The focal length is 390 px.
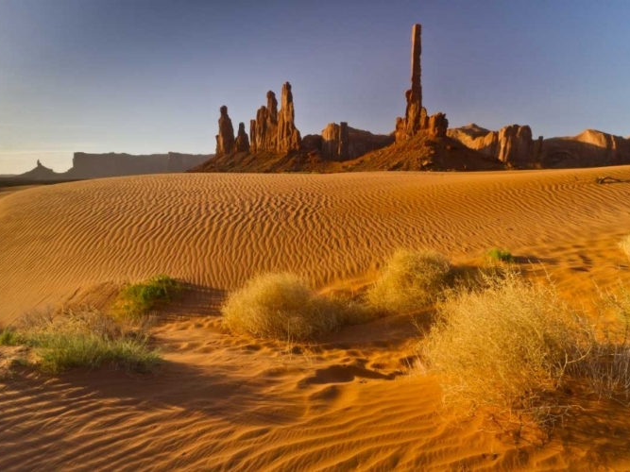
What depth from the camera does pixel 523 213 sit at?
12.3 metres

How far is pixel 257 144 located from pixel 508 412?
78.8 m

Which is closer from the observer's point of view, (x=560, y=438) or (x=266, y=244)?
(x=560, y=438)

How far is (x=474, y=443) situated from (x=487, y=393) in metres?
0.36

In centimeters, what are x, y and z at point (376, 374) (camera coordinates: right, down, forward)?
(70, 158, 448)

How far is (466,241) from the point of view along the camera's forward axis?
10.3 meters

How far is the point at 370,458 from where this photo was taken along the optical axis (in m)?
2.57

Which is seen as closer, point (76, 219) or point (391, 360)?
point (391, 360)

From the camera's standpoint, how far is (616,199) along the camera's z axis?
13084mm

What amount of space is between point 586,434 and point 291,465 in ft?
6.09

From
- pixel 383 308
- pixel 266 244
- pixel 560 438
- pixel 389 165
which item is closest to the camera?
pixel 560 438

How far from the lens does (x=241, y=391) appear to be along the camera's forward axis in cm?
369

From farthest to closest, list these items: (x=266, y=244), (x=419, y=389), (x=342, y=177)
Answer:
(x=342, y=177) > (x=266, y=244) > (x=419, y=389)

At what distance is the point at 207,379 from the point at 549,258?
7445 mm

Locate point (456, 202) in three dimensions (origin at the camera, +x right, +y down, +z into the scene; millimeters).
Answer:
(4993, -1187, 13820)

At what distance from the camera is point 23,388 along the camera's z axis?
3.34 meters

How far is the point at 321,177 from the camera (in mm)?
22553

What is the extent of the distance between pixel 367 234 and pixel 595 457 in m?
8.98

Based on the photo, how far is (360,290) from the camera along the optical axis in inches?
316

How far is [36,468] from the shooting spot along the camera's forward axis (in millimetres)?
2464

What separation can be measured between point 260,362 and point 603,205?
12890mm

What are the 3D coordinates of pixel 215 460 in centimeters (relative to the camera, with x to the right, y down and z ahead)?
(-67, 151, 262)

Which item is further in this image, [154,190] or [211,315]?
[154,190]
